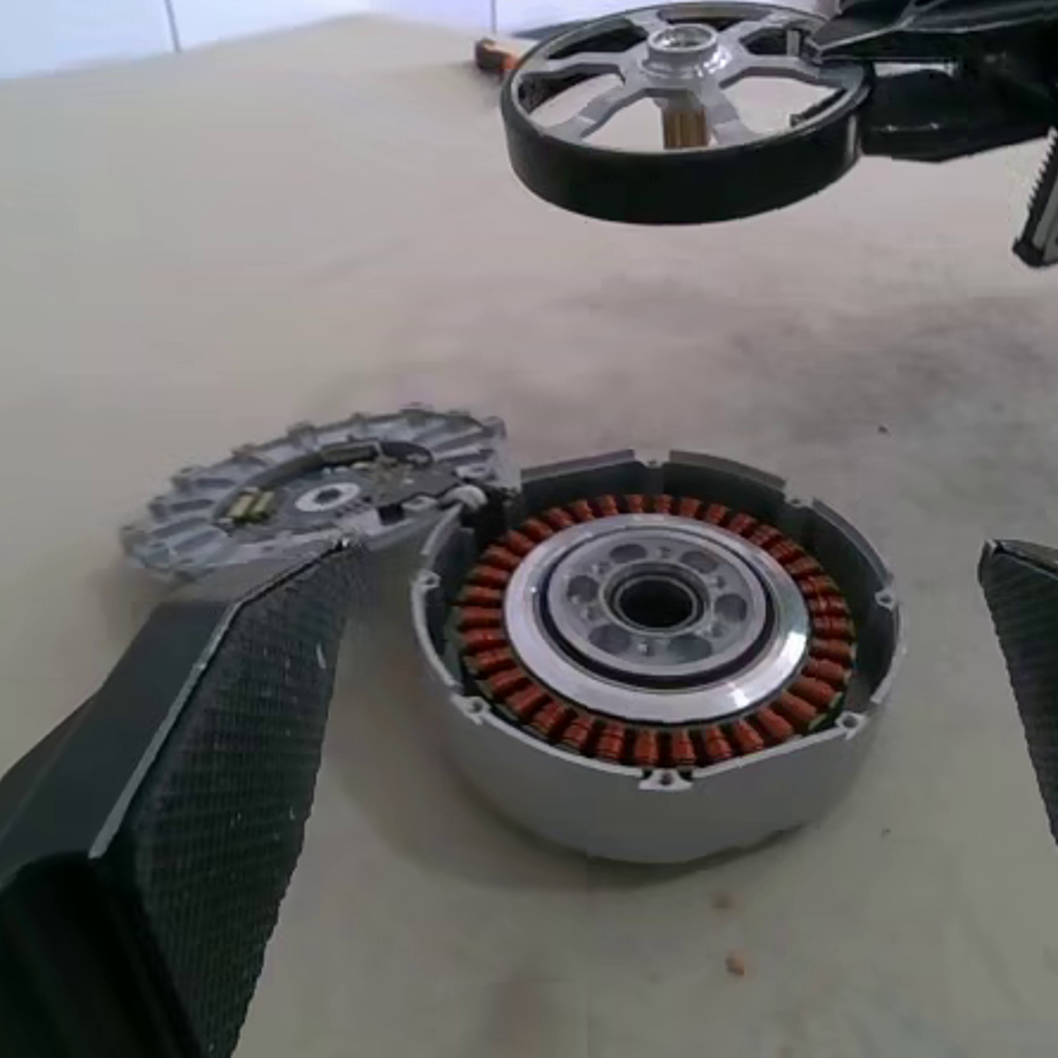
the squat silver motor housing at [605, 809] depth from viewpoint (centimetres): 14.7
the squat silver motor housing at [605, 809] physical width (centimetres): 8.7
